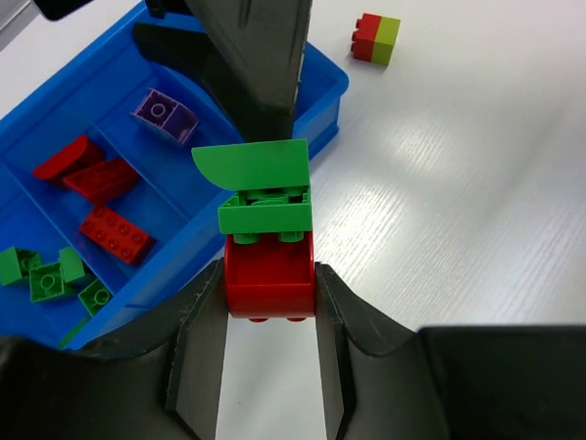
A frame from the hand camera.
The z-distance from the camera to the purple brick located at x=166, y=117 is three hundred sixty millimetres.
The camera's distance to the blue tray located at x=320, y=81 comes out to three hundred twenty-seven millimetres.
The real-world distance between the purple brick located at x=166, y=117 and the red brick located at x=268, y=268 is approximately two hundred seventy-four millimetres.
